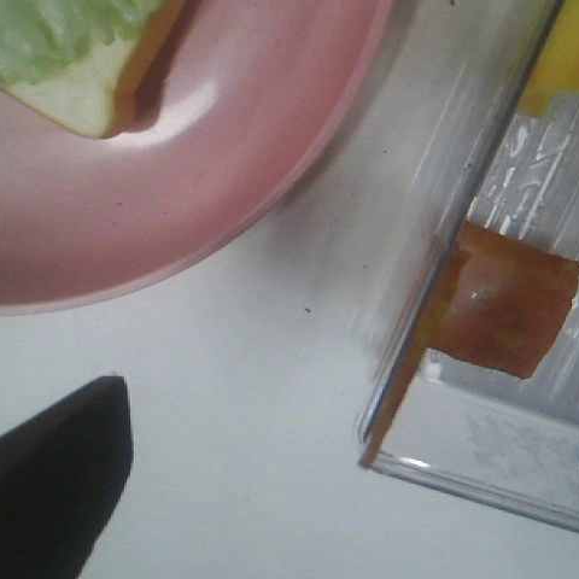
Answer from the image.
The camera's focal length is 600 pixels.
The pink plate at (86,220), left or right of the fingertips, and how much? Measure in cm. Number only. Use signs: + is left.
7.9
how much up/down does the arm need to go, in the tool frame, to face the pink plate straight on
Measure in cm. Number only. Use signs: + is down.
-2.2
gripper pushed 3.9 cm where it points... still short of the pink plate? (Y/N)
Y
